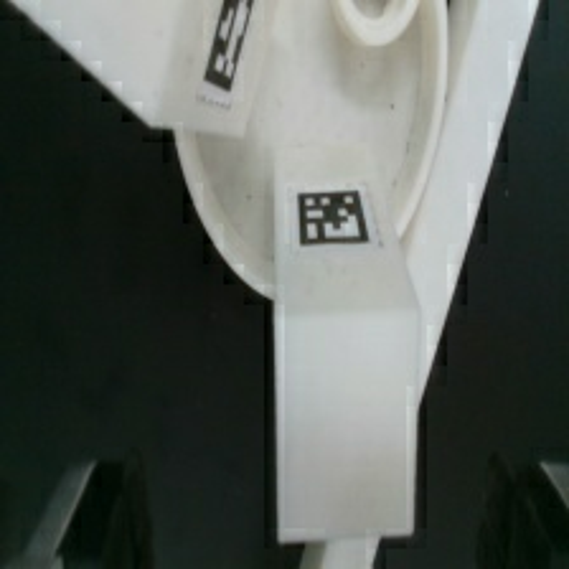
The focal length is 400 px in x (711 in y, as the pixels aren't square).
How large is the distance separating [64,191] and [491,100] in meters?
0.18

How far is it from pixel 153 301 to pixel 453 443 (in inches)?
5.99

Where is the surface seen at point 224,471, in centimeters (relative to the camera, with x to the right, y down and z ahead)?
(-3.2, 5.4, 20.2)

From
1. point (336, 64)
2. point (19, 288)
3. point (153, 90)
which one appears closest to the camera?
point (153, 90)

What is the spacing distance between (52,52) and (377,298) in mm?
154

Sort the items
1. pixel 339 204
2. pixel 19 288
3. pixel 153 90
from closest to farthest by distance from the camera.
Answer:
1. pixel 153 90
2. pixel 339 204
3. pixel 19 288

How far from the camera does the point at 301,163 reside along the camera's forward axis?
0.483 ft

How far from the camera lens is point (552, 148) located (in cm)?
18.1

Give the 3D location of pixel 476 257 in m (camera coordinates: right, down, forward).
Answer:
(0.087, -0.006, 0.188)

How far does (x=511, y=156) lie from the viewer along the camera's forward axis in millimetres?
181

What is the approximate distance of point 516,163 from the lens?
0.18 m

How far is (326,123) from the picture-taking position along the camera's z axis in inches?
6.73

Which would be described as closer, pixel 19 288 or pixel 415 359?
pixel 415 359

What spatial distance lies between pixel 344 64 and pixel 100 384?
0.14m

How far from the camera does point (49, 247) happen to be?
18.5 cm

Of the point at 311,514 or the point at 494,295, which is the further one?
the point at 494,295

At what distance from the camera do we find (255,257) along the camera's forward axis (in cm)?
17.1

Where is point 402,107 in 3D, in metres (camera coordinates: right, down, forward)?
(0.048, -0.041, 0.169)

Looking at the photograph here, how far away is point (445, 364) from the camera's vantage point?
19.6 cm

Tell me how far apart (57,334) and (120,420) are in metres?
0.04

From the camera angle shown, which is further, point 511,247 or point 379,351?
point 511,247

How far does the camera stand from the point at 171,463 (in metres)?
0.20

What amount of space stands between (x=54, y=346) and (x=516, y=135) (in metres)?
0.22
